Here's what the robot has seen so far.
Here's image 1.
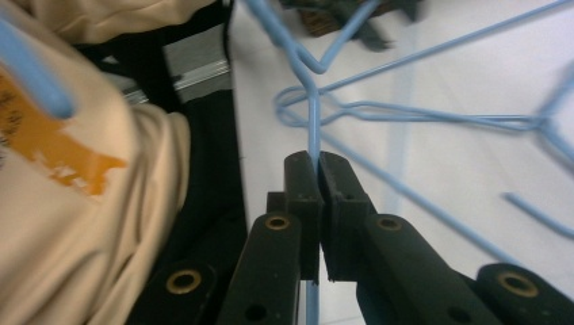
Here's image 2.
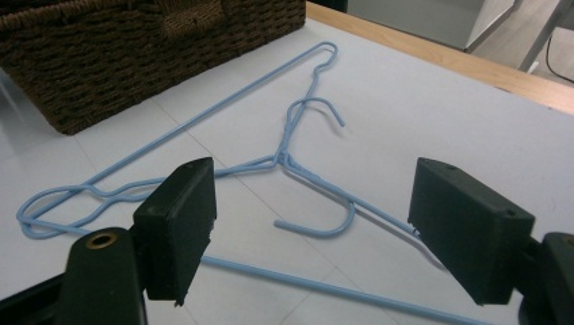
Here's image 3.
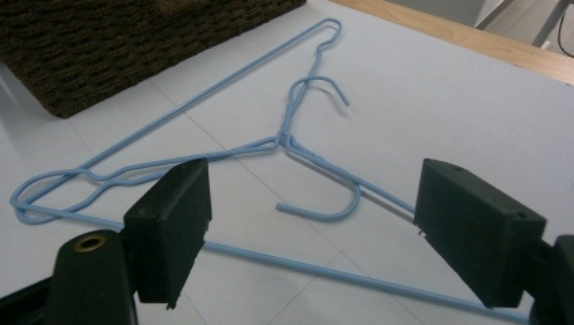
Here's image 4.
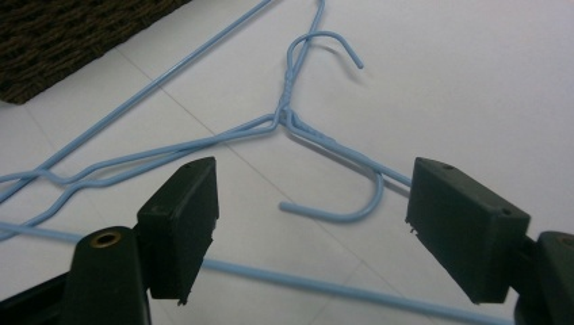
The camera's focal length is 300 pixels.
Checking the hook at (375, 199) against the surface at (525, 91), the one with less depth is the hook at (375, 199).
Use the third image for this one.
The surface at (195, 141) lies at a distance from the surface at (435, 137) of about 22 cm.
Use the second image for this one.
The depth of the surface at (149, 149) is 30 cm.
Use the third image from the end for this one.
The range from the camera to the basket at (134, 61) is 32 cm.
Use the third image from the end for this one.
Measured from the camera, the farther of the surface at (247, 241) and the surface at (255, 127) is the surface at (255, 127).
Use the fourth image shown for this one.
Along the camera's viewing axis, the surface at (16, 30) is 23 cm out.
